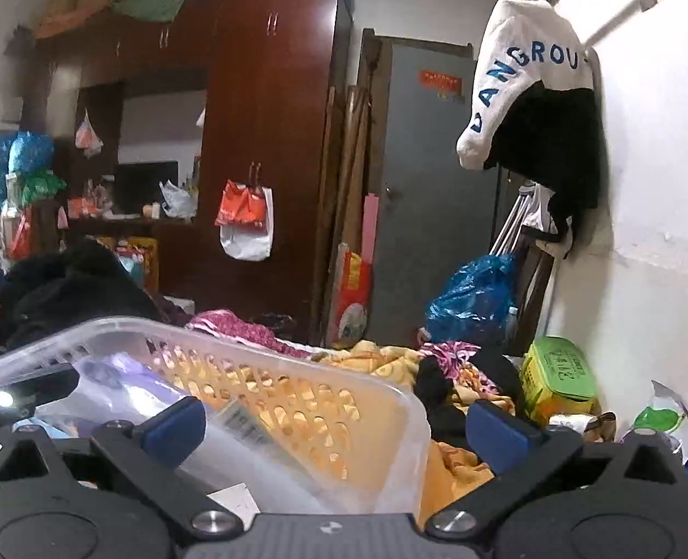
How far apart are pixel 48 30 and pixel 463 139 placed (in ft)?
11.641

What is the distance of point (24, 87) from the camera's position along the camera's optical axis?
2444mm

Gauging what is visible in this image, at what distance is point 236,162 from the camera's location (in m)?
2.340

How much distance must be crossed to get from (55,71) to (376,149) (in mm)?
2658

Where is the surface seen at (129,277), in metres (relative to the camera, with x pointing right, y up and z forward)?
(-0.770, 0.018, 1.337)

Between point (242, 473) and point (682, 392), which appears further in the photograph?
point (682, 392)

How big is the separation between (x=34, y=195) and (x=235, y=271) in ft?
5.349

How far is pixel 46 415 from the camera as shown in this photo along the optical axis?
0.191 m

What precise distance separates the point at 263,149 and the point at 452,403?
1.854m

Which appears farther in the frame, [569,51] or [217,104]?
[217,104]

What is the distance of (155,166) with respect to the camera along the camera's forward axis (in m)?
2.689

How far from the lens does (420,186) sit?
2532 millimetres

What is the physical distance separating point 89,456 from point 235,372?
0.236 meters

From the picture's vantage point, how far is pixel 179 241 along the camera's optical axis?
8.120 feet

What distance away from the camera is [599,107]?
1.036m

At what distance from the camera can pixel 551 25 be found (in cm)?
100.7

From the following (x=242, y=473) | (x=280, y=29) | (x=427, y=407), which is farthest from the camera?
(x=280, y=29)

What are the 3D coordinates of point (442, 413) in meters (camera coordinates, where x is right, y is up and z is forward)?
(0.244, -0.328, 0.956)

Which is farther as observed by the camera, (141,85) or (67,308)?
(141,85)

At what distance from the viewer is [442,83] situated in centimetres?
238.0

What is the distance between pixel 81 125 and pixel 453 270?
2.911m

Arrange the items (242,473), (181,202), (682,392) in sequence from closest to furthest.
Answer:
1. (242,473)
2. (682,392)
3. (181,202)

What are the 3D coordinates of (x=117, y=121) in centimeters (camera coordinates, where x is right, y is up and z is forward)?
(-185.9, 133.9, 286.2)
